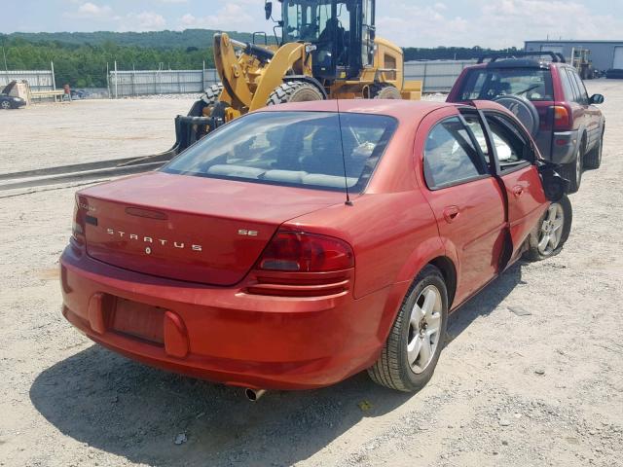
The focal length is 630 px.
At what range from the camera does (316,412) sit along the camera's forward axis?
3.30 m

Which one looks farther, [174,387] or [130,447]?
[174,387]

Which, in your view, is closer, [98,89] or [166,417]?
[166,417]

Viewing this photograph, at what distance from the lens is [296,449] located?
2982 millimetres

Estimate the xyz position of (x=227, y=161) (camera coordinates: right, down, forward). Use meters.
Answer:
(-0.50, -0.43, 3.76)

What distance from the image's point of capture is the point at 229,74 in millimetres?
11461

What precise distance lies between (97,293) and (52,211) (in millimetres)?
5175

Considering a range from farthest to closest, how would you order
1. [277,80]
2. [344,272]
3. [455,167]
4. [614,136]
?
[614,136]
[277,80]
[455,167]
[344,272]

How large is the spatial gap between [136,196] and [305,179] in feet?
2.85

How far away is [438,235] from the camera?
11.4 feet

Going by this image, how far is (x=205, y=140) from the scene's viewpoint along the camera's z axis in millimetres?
4195

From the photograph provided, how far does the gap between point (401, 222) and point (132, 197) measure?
4.40ft

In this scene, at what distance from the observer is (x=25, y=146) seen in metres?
15.5

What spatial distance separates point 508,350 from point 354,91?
11187 mm

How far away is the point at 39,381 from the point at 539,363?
9.78 feet

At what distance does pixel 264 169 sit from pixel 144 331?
1.13 m

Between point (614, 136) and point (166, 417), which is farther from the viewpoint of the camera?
point (614, 136)

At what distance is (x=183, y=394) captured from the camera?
3469 mm

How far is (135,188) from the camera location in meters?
3.30

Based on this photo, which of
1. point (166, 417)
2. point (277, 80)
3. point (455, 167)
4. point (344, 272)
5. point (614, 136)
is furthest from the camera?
point (614, 136)

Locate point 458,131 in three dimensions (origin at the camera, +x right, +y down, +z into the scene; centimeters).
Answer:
(97, -67, 415)

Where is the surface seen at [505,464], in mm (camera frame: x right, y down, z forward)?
(888, 1057, 2871)

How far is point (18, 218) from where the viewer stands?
739cm
